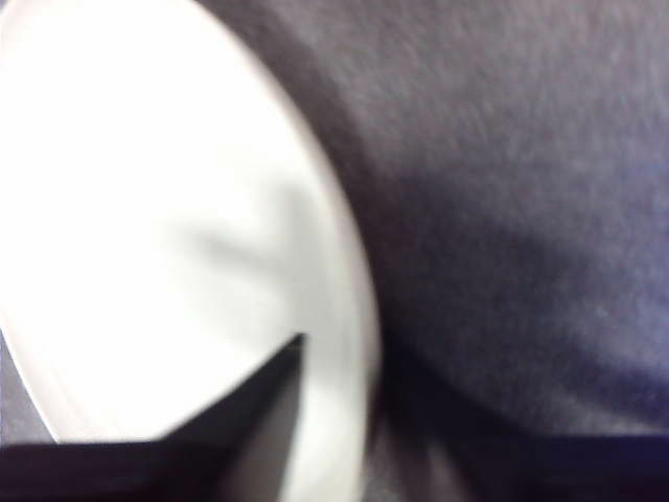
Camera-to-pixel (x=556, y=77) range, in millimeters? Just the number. 93
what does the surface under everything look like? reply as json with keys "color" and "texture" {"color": "dark grey", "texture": "fabric-like"}
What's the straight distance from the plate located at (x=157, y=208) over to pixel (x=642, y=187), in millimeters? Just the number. 143
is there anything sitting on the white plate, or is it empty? looks empty
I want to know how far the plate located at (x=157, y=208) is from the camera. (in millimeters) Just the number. 166
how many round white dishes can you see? just one
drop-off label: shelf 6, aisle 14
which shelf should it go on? shelf 6
